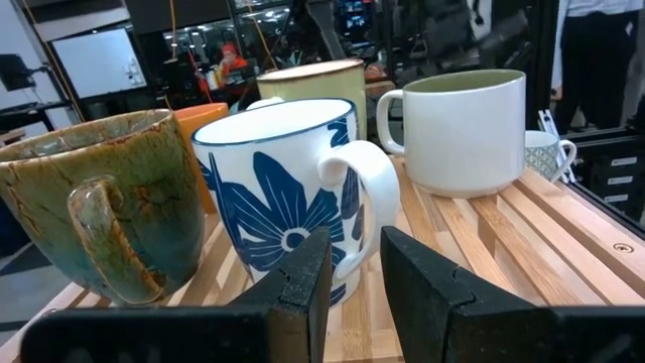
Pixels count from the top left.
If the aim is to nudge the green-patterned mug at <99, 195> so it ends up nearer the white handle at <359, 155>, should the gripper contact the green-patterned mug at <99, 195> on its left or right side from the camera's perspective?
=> left
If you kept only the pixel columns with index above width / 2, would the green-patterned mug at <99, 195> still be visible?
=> no
